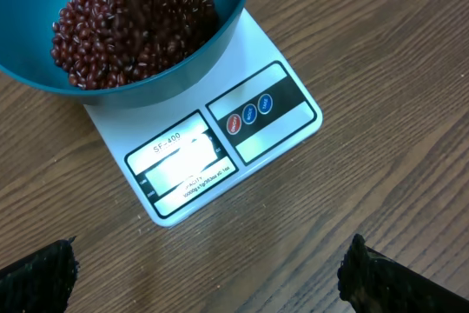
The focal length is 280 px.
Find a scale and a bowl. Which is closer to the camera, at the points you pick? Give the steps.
Scale: pixel (190, 143), depth ≈ 21.2 cm
Bowl: pixel (7, 25), depth ≈ 17.4 cm
Depths: 17.4 < 21.2
Answer: bowl
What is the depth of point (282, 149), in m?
0.21
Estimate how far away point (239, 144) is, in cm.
21.2
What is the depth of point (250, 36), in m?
0.22
